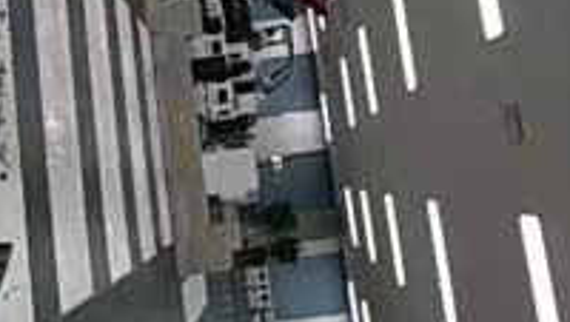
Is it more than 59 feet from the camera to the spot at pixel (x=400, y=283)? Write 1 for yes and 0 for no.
0
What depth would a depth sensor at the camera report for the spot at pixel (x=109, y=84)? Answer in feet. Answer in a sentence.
The picture puts the spot at pixel (x=109, y=84) at a depth of 14.6 feet.
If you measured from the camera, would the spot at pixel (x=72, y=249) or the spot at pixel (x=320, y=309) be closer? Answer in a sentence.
Comparing the spot at pixel (x=72, y=249) and the spot at pixel (x=320, y=309), the smaller distance from the camera belongs to the spot at pixel (x=72, y=249).
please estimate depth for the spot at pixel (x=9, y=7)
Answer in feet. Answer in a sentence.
The distance between the lens and the spot at pixel (x=9, y=7) is 8.9 feet.
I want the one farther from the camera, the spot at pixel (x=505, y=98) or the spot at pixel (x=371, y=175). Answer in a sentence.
Measured from the camera, the farther of the spot at pixel (x=505, y=98) and the spot at pixel (x=371, y=175) is the spot at pixel (x=371, y=175).
